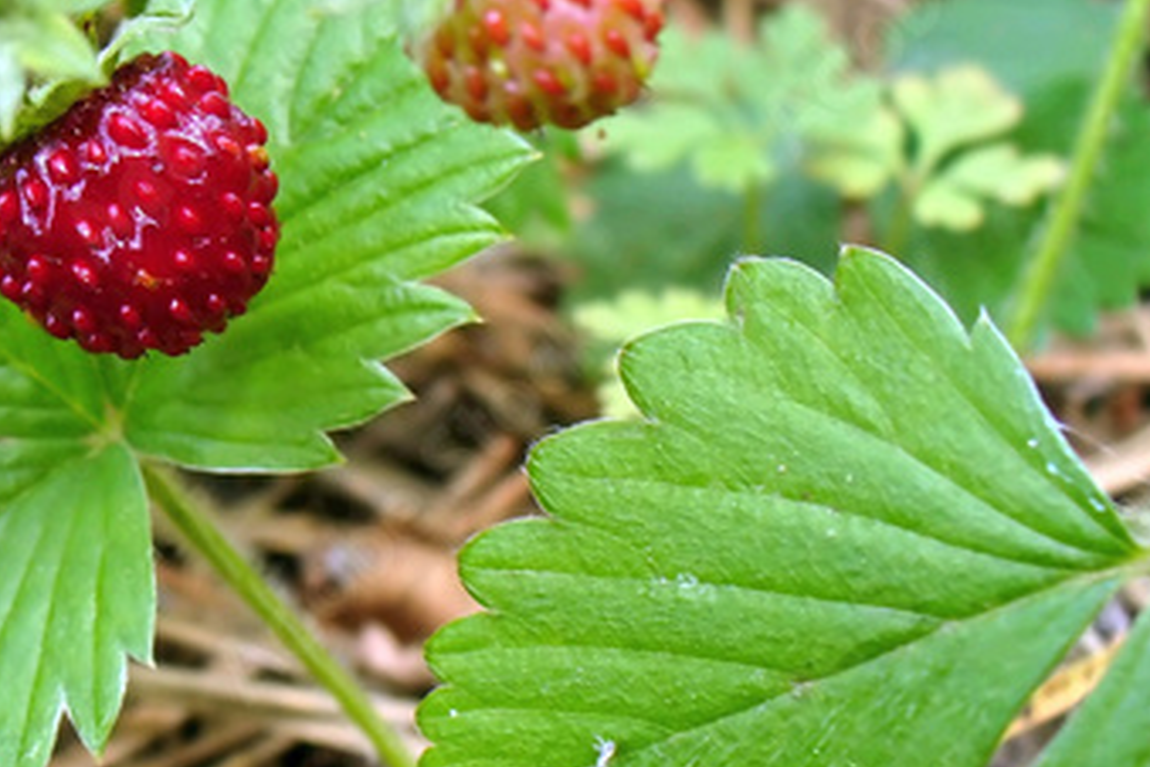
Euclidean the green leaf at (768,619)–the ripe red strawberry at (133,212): 0.03 m
